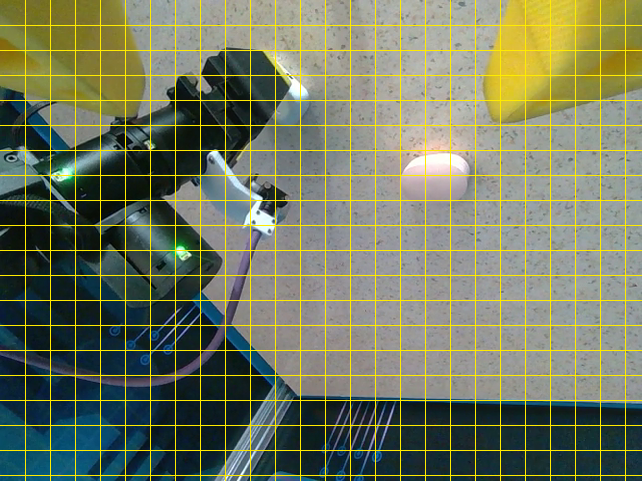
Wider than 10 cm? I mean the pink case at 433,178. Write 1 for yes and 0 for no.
0
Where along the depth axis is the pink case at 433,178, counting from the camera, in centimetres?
33.7 cm.
